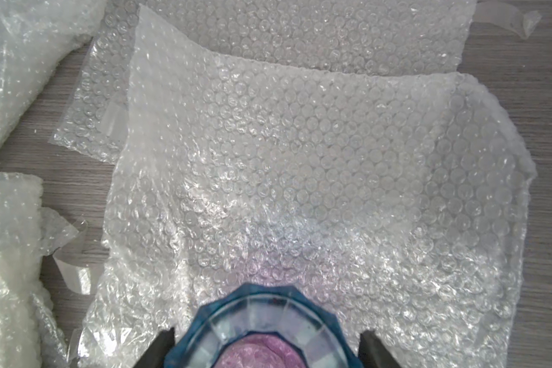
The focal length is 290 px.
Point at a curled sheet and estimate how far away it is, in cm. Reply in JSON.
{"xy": [345, 185], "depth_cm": 22.1}
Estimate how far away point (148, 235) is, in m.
0.219
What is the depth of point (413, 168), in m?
0.217
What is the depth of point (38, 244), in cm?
21.4
